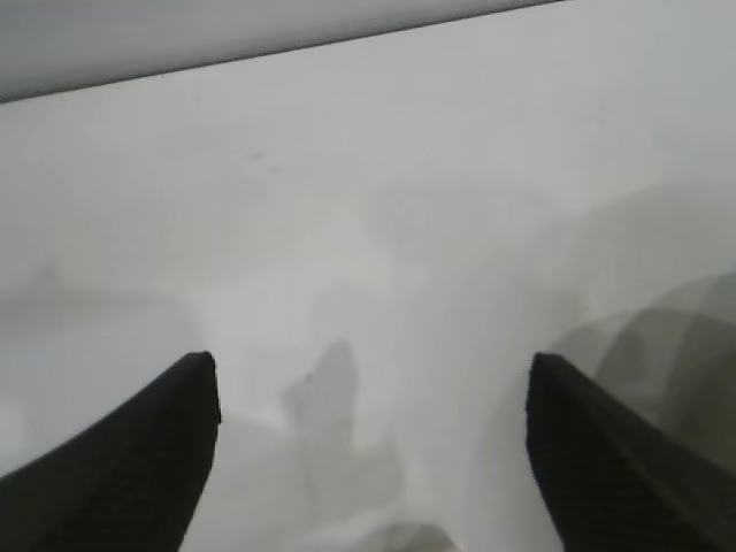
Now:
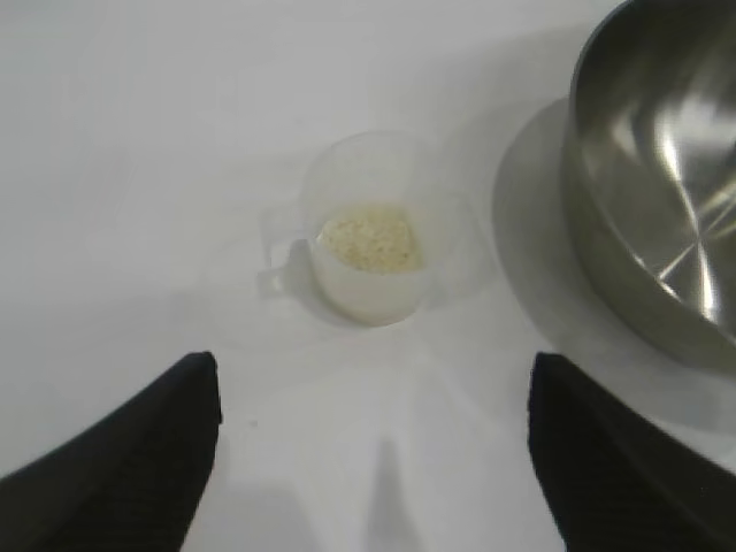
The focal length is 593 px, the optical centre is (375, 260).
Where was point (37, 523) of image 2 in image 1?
on the gripper
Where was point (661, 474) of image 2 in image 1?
on the gripper
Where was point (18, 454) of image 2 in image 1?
out of view
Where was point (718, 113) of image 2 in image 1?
out of view
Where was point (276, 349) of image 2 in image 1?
out of view
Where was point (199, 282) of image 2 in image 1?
out of view
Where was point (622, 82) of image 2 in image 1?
out of view
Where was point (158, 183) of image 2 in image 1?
hidden
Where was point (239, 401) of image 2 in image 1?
out of view
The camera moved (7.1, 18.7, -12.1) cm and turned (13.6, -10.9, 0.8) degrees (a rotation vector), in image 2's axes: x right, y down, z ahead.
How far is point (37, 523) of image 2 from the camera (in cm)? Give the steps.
Match in image 1: it moves with the camera, so can't triangulate
Estimated depth: about 6.5 cm
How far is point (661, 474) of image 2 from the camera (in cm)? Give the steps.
Match in image 1: it moves with the camera, so can't triangulate
Estimated depth: about 7.9 cm
